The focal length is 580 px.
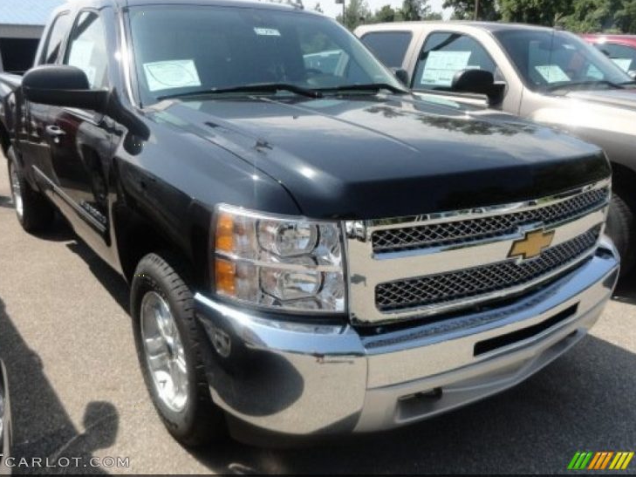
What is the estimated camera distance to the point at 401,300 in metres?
1.92

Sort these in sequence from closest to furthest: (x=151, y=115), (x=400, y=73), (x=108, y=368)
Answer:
(x=151, y=115), (x=108, y=368), (x=400, y=73)

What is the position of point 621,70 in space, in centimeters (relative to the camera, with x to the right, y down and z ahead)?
(279, -155, 533)

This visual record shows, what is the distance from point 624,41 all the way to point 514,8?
20.6 metres

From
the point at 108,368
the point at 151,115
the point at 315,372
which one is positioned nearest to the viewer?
the point at 315,372

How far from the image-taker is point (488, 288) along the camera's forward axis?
2.11 metres

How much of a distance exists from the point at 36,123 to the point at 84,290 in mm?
1188

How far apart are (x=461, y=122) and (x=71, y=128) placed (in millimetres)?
2127

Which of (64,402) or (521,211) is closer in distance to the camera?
(521,211)

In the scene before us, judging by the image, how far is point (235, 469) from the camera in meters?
2.32

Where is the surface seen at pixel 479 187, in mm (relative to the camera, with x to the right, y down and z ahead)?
(544, -174, 1951)

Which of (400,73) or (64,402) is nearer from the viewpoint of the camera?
(64,402)

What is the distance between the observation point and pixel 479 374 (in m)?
2.05

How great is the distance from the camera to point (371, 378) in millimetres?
1783

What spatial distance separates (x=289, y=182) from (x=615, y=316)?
2906 mm

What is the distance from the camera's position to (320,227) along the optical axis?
1.77 metres

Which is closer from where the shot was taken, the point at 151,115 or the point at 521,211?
the point at 521,211

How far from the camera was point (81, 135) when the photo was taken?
9.95ft

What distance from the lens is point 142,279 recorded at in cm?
236

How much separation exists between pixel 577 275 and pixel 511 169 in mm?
735

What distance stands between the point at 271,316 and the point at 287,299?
0.24 ft

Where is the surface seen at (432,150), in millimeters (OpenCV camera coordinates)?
(411, -317, 2077)

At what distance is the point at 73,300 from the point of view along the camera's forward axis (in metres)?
3.79
